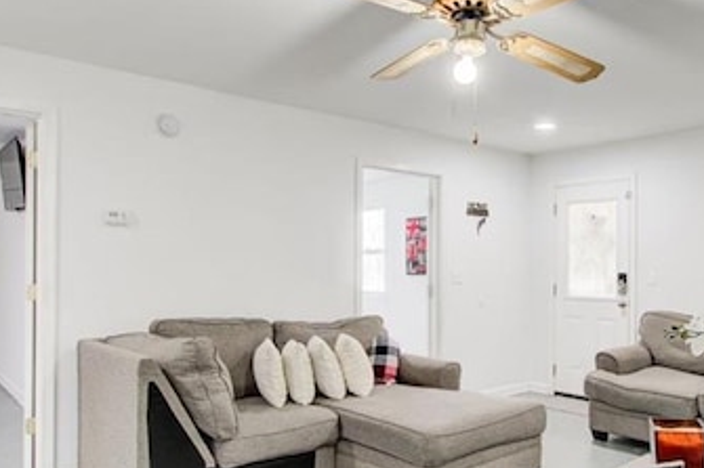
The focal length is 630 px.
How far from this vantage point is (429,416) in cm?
314

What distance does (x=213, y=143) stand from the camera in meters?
4.28

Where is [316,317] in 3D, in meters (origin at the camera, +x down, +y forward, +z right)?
(0.61, 4.59, -0.22)

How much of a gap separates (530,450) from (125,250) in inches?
102

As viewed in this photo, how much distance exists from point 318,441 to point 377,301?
12.2 ft

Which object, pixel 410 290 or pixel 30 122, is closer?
pixel 30 122

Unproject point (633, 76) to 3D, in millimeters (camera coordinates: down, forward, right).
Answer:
(-934, 3522, 1671)

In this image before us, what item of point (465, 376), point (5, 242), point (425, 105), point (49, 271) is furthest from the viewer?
point (5, 242)

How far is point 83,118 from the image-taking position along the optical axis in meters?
3.86

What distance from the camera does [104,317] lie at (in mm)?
3844

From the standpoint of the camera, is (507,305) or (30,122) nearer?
(30,122)

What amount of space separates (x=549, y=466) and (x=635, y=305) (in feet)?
6.68

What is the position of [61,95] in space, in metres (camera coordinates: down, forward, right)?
(-0.74, 3.81, -1.53)

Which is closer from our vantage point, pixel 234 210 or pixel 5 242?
pixel 234 210

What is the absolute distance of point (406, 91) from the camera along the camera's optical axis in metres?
4.06

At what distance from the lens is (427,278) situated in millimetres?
5533

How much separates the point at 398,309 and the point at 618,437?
2788 millimetres

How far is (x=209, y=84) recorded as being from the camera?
416 cm

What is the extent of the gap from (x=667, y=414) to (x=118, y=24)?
374 centimetres

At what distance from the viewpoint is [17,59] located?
12.1 ft

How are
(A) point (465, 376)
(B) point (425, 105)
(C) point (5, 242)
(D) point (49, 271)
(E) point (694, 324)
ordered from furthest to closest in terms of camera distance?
(C) point (5, 242) > (A) point (465, 376) > (B) point (425, 105) > (D) point (49, 271) > (E) point (694, 324)

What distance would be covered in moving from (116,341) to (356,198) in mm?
1966

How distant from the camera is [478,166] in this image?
5658 millimetres
